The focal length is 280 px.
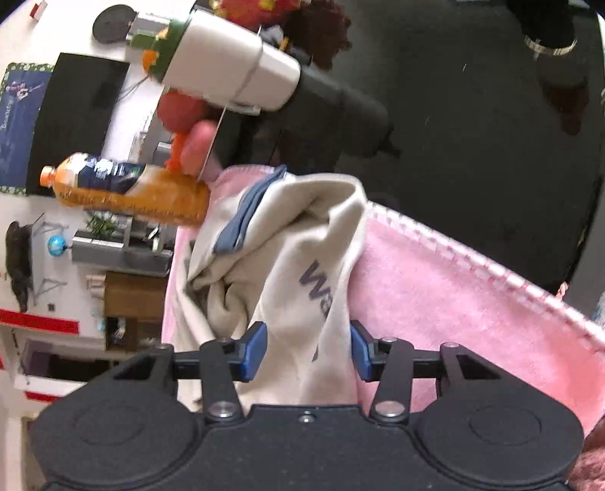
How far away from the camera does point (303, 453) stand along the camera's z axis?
4.1 cm

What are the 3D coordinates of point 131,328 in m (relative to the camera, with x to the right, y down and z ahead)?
(-1.540, 0.719, 2.142)

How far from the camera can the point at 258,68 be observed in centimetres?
23.3

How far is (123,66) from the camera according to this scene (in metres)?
1.53

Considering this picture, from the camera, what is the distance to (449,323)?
0.329 ft

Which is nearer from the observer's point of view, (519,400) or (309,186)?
(519,400)

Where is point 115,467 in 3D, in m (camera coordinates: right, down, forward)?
(-0.034, 0.039, 0.030)

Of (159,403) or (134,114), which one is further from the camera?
(134,114)

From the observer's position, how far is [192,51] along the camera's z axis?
0.19 meters

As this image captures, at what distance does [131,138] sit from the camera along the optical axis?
72.39 inches

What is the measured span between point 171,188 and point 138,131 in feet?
6.48

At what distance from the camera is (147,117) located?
5.938 feet

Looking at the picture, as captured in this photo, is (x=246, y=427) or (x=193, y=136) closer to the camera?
(x=246, y=427)

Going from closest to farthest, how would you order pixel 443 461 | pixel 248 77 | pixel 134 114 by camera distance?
pixel 443 461, pixel 248 77, pixel 134 114

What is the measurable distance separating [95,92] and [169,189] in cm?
210.0

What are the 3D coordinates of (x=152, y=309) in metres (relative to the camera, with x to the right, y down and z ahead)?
(-1.296, 0.535, 2.165)

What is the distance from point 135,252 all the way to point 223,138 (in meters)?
2.16

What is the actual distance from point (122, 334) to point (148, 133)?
1749 mm

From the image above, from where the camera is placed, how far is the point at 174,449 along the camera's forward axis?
39 millimetres

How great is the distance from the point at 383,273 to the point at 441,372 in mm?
54

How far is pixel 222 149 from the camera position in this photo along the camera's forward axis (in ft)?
1.09

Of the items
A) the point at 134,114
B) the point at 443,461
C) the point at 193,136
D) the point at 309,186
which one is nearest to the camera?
the point at 443,461
